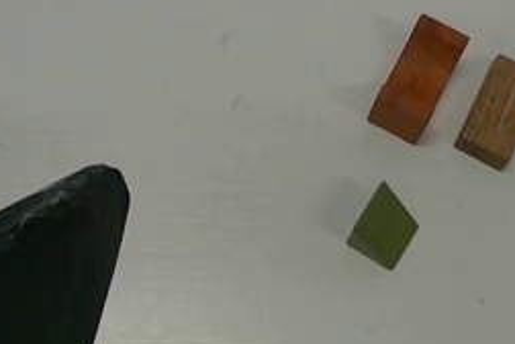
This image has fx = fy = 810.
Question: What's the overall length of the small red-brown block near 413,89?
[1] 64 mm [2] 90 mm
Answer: 1

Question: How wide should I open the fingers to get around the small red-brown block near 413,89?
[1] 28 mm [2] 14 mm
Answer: 1

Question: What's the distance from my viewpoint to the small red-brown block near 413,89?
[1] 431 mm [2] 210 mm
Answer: 1

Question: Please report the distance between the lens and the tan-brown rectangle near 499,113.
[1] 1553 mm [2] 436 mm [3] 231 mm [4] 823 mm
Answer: 2

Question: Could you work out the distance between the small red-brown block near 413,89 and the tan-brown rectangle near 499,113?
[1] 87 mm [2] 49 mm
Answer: 2

